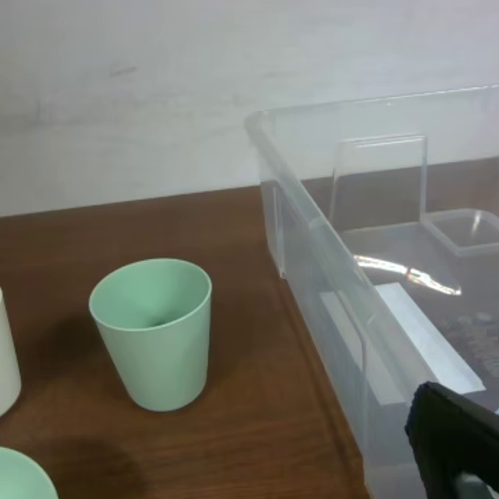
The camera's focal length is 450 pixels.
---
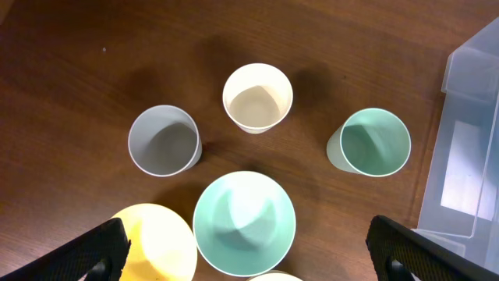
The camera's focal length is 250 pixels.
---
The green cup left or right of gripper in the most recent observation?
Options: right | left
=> right
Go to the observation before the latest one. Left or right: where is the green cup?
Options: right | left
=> left
